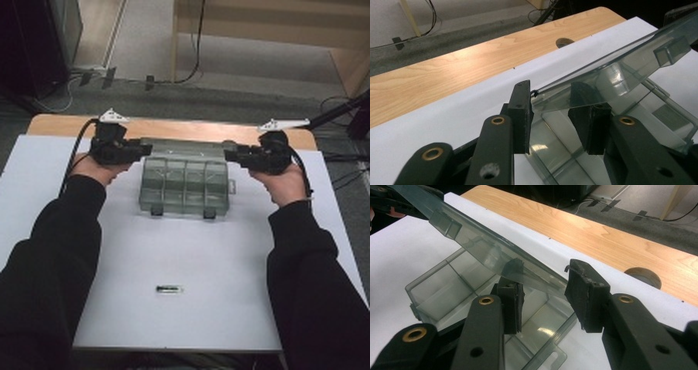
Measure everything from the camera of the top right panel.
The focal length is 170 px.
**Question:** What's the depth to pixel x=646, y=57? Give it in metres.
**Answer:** Around 0.070 m.

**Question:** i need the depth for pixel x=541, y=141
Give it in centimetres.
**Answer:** Around 20.3 cm.

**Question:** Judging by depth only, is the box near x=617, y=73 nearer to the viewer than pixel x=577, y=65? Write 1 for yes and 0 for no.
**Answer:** 1

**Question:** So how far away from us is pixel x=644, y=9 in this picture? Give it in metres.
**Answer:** Around 0.616 m.

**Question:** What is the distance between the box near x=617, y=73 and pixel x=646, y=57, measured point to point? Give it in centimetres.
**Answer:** Around 1.8 cm.

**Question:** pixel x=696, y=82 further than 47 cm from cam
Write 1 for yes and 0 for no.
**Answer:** 0

